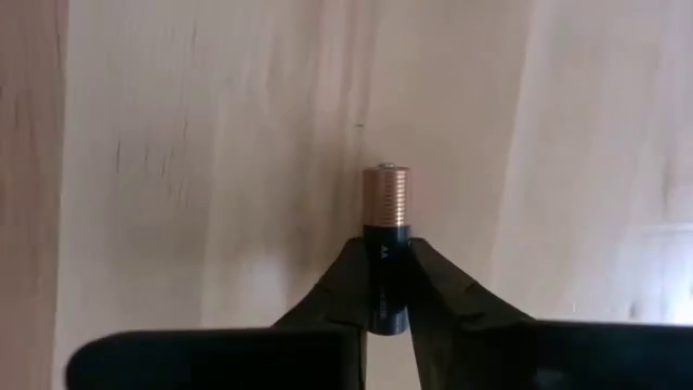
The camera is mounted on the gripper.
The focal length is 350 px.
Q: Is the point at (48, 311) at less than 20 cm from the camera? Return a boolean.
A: True
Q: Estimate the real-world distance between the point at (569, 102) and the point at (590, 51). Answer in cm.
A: 1.7 cm.
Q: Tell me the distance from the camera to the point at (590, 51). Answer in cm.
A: 10.8 cm.
